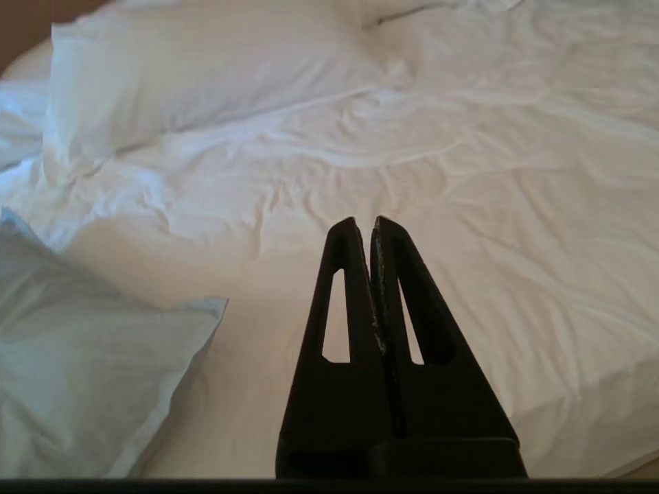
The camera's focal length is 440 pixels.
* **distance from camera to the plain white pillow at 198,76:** 36.7 in
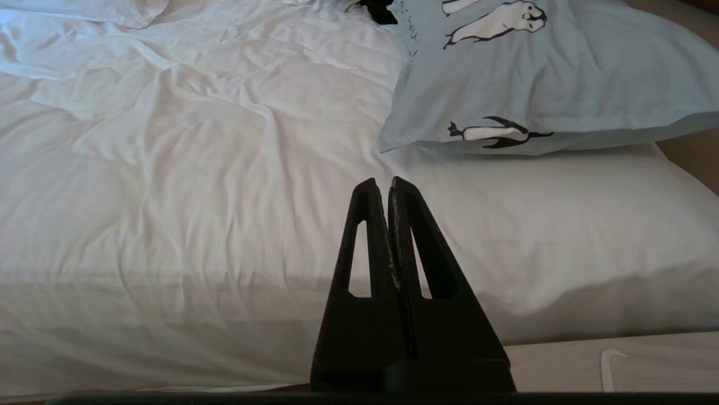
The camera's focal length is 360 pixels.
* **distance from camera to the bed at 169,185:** 16.8 in
